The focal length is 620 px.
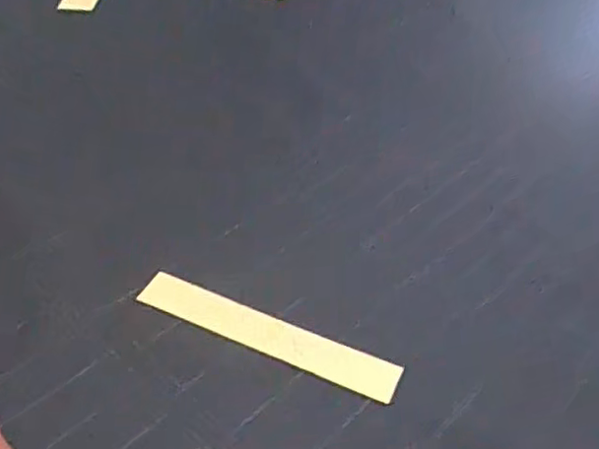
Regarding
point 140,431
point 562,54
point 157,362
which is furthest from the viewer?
point 562,54

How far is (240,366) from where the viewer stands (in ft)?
1.586

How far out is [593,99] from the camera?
1.491 m

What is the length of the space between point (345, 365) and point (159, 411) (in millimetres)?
144

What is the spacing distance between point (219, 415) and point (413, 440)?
0.458 ft

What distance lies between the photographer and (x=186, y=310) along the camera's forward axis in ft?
1.710

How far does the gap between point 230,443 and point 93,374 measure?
0.118 metres

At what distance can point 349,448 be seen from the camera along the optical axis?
1.413 ft

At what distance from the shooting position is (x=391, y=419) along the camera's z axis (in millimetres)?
448

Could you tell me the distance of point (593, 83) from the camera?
145.7 centimetres

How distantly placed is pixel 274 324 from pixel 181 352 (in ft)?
0.254

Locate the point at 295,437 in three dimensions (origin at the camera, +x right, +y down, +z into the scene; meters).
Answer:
(-0.003, 0.151, 0.440)

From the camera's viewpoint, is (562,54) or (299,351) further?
(562,54)

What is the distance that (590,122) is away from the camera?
1.531 metres

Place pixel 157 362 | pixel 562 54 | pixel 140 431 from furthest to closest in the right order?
1. pixel 562 54
2. pixel 157 362
3. pixel 140 431

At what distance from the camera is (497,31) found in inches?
55.53

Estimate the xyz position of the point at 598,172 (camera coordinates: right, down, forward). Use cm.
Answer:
(76.5, -13.2, 158.9)

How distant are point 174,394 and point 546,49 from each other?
4.184 ft

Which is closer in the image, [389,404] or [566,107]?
[389,404]

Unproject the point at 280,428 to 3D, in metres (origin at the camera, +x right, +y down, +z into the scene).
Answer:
(-0.014, 0.146, 0.444)

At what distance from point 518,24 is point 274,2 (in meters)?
0.683

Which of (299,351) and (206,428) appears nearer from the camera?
(206,428)

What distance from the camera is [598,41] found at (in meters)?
1.405
